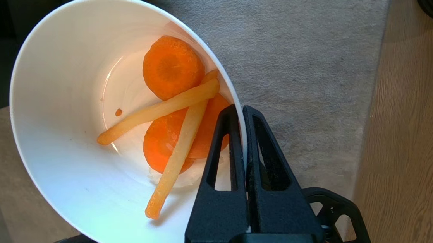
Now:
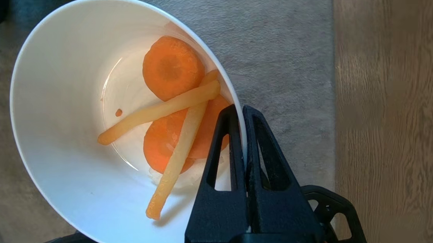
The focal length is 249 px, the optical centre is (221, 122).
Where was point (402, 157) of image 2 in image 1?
[417, 206]
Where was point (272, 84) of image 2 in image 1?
[309, 124]
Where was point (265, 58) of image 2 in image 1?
[307, 99]
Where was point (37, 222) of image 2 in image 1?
[46, 217]
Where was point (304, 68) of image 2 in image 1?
[343, 114]
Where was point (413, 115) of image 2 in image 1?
out of view
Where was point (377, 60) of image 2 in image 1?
[413, 117]
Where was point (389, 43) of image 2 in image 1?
[428, 104]
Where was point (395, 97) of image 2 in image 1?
[422, 153]
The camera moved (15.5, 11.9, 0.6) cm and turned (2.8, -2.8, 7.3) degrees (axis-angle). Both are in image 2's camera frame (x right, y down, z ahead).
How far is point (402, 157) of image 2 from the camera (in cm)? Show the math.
Match in image 1: (417, 206)
Lens distortion: small
With the camera's turn undone = (417, 206) rotated by (-2.8, 2.8, -7.3) degrees = (451, 196)
Parallax in x = 451 - 402 = 49 px
Pixels from centre = 451 - 221 = 230 px
Depth = (focal length * move right - pixels from centre * move ahead) / parallax = (249 * 15.5 - 230 * 0.6) / 49 = (3859.5 - 138) / 49 = 3721.5 / 49 = 75.9 cm
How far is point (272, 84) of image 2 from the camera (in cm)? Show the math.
Match in image 1: (309, 124)
Lens distortion: small
With the camera's turn undone = (309, 124) rotated by (-2.8, 2.8, -7.3) degrees = (323, 124)
Parallax in x = 323 - 272 = 51 px
Pixels from centre = 323 - 221 = 102 px
Depth = (focal length * move right - pixels from centre * move ahead) / parallax = (249 * 15.5 - 102 * 0.6) / 51 = (3859.5 - 61.2) / 51 = 3798.3 / 51 = 74.5 cm
